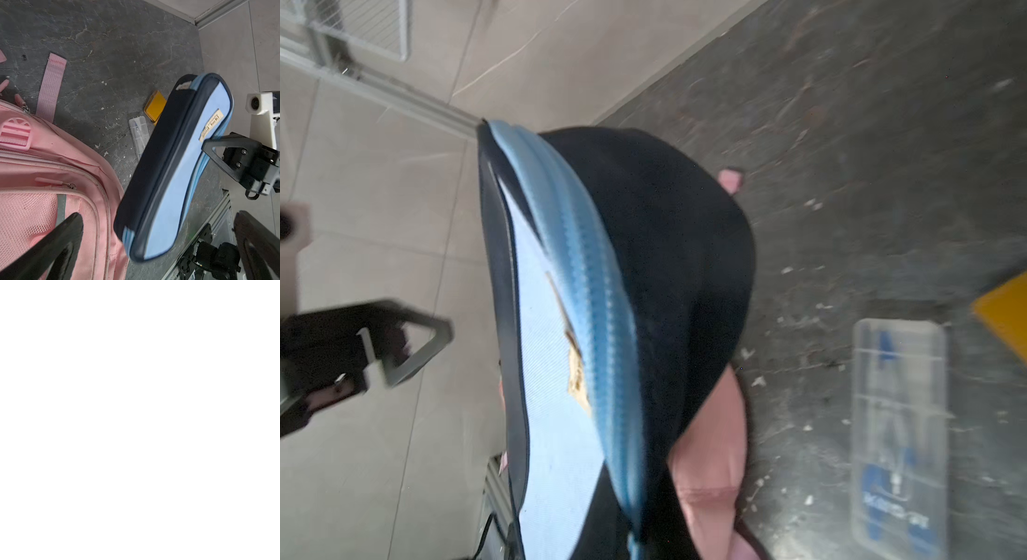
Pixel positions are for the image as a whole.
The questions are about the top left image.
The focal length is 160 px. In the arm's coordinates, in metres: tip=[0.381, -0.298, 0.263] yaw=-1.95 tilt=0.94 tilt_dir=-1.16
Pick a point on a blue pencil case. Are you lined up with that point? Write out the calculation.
Blue pencil case: pixel (177, 165)
Spot straight below the gripper: (73, 188)
Error right in the picture ~ 0.065 m
Error up in the picture ~ 0.029 m
Picture right, in the arm's axes = (cos(yaw), sin(yaw)) = (cos(-1.95), sin(-1.95)) = (-0.370, -0.929)
Picture up, in the arm's axes = (-sin(yaw), cos(yaw)) = (0.929, -0.370)
Move = error right * picture right + error up * picture up = 0.065 * (-0.370, -0.929) + 0.029 * (0.929, -0.370) = (0.003, -0.071) m
New position = tip + move = (0.381, -0.298) + (0.003, -0.071) = (0.384, -0.369) m
Length of the move = sqrt(0.003**2 + (-0.071)**2) = 0.071 m
Lined up (within 0.02 m)? 0.071 >= 0.02, so no
